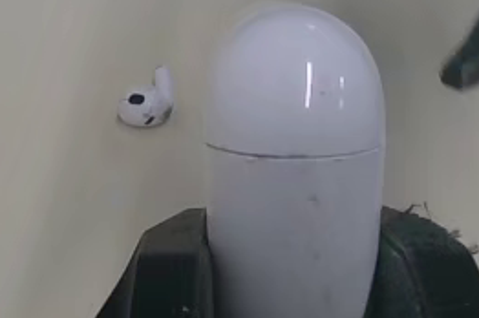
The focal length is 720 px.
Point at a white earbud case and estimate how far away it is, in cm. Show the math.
Location: (295, 190)
Opposite edges: (209, 190), (381, 190)
Apparent span = 381 − 209 = 172 px
Real span ≈ 1.9 cm
Depth = focal length × real span / apparent span = 720 × 1.9 / 172 = 8.0 cm
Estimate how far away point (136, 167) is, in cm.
23.7
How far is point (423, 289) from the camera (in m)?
0.071
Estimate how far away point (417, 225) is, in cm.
8.1
